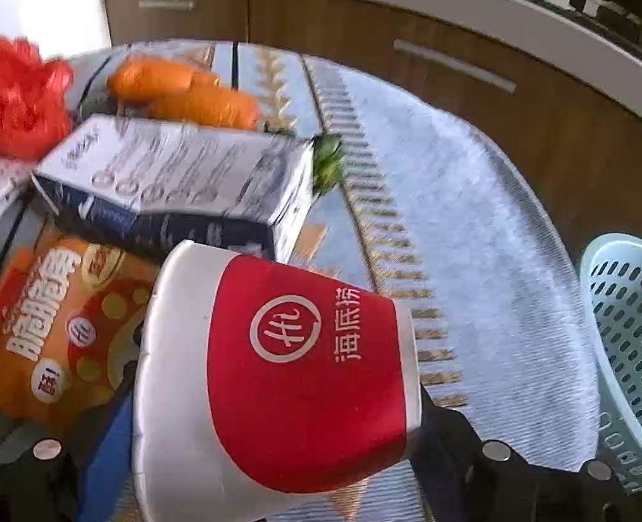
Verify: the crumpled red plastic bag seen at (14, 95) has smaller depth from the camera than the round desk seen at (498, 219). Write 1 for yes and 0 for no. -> 1
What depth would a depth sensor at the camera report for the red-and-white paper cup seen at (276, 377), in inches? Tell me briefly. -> About 3.5 inches from the camera.
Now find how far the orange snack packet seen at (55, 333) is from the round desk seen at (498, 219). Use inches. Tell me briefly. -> Estimated: 9.1 inches.
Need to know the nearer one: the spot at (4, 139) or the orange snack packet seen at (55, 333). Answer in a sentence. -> The orange snack packet seen at (55, 333) sits closer.
